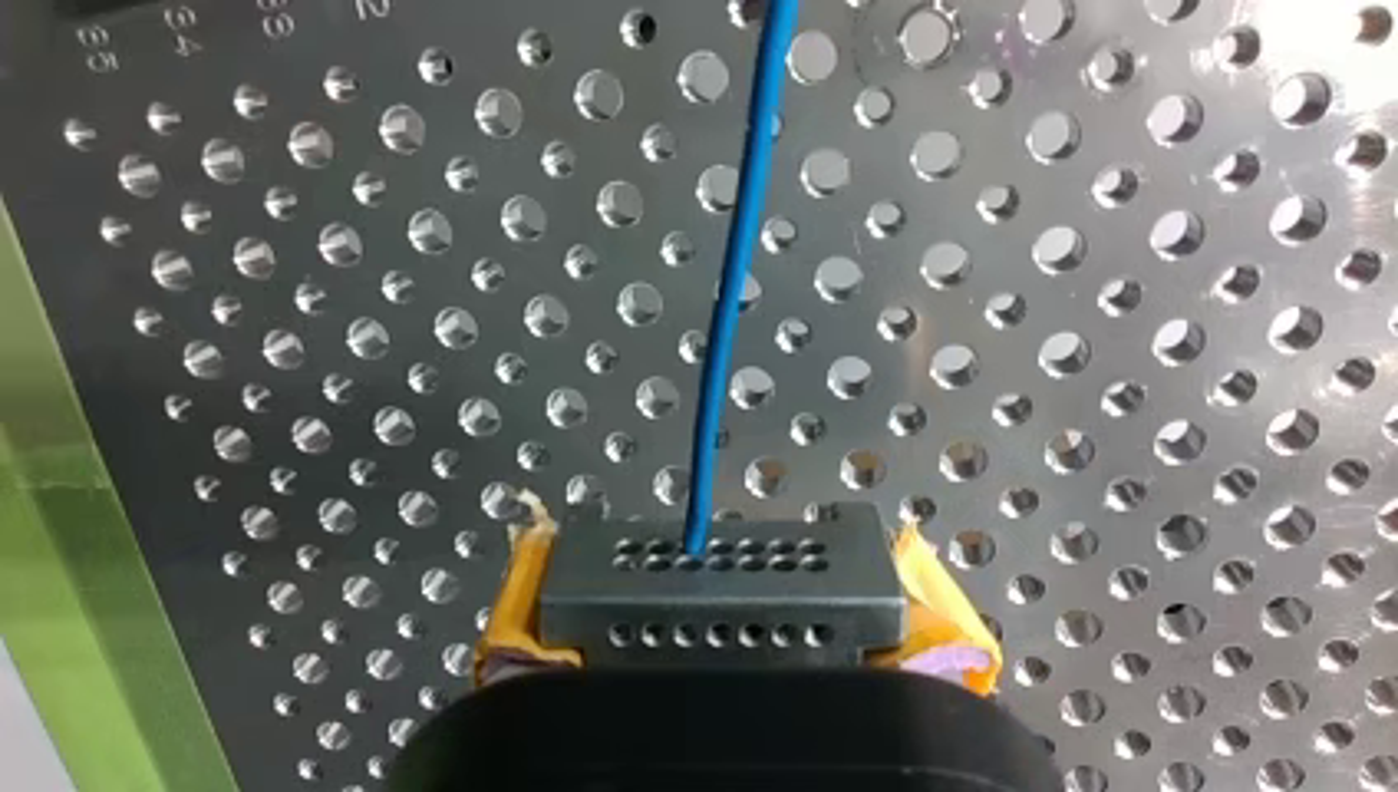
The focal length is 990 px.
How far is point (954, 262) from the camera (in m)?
0.187
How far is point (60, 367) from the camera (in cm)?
22.6
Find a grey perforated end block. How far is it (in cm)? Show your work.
Pixel: (789, 598)
Edges: (545, 585), (898, 585)
Size in the image = 898 - 545 = 353 px
Actual size ≈ 3.9 cm
Distance from the camera = focal length × actual size / size in the image = 990 × 3.9 / 353 = 10.9 cm
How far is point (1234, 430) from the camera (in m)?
0.190
